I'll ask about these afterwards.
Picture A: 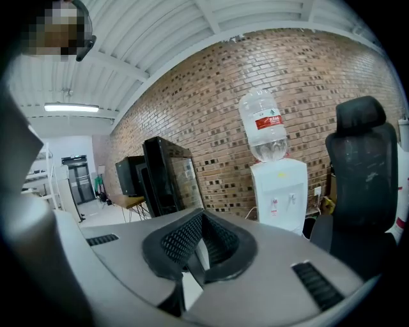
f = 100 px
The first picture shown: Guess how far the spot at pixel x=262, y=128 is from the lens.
I'd estimate 47cm.
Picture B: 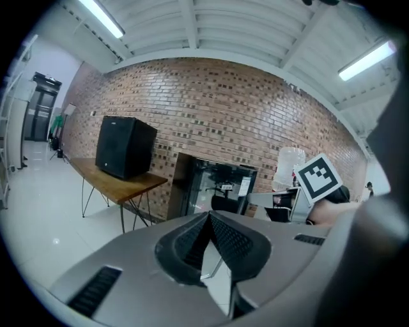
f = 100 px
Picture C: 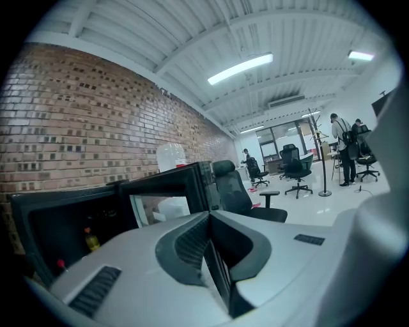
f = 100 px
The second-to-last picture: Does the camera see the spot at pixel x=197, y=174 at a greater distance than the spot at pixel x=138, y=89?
No.
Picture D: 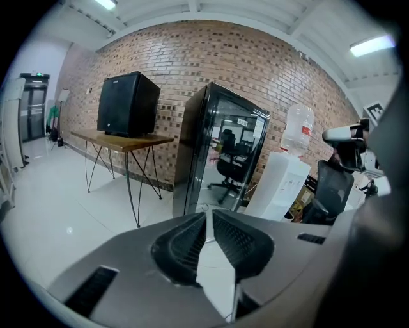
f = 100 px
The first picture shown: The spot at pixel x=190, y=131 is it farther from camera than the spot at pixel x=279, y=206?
Yes.
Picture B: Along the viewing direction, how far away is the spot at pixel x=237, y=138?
The spot at pixel x=237, y=138 sits about 104cm away.
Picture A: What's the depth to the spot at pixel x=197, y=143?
The depth is 111cm.
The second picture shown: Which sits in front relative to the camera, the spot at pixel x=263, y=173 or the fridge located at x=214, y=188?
I'd say the fridge located at x=214, y=188.
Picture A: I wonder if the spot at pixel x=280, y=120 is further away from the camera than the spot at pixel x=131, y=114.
No.
